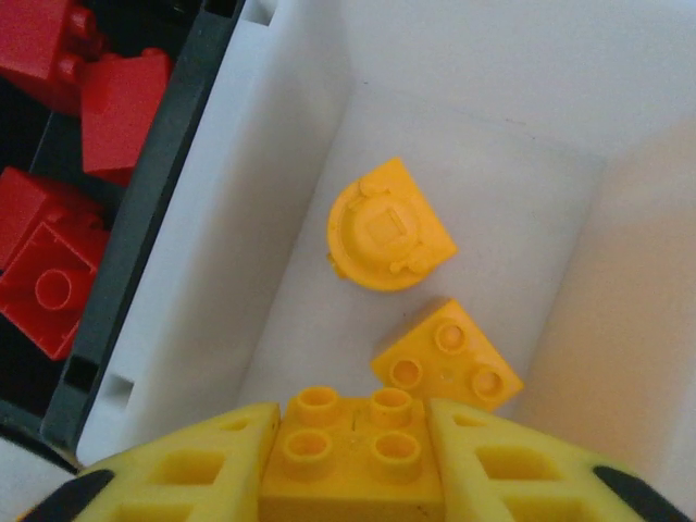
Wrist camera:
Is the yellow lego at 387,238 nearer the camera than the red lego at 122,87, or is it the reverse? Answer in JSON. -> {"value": "yellow lego"}
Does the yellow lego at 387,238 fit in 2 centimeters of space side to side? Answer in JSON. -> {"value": false}
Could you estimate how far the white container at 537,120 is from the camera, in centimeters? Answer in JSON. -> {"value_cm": 14.6}
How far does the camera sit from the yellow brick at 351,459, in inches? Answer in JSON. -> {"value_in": 2.9}
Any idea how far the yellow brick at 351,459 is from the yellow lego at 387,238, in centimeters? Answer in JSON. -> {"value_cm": 5.9}
